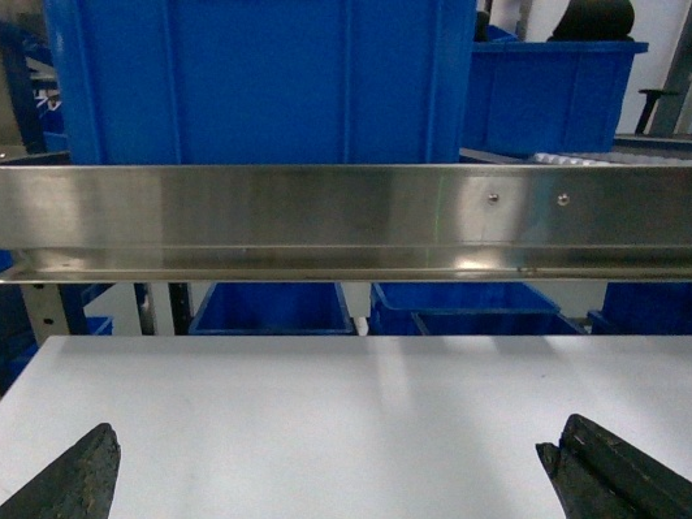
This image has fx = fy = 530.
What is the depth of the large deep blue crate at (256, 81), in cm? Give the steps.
True size: about 32.3 cm
Endpoints: (59, 81), (467, 81)
Size in pixels = 467 - 59 = 408 px
Depth = focal length * true size / size in pixels = 530 * 32.3 / 408 = 42.0 cm
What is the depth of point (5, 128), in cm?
52.8
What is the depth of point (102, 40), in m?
0.40
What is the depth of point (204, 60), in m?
0.40
